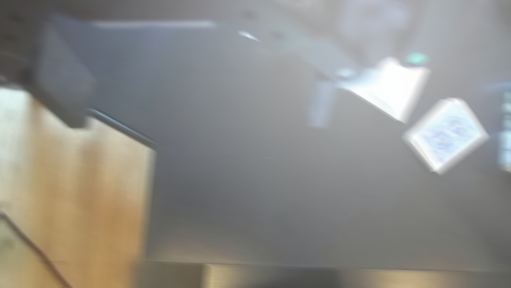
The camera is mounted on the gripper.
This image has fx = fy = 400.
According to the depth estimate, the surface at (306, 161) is 51.7 centimeters from the camera.
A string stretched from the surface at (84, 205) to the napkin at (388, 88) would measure 96.1 centimeters.
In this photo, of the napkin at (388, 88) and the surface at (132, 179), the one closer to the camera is the napkin at (388, 88).
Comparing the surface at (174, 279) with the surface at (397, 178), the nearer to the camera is the surface at (397, 178).
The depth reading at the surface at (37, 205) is 116.1 centimeters.
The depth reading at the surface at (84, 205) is 118.2 centimeters.
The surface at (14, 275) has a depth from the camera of 112.0 centimeters.
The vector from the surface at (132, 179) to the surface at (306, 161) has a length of 83.1 centimeters.
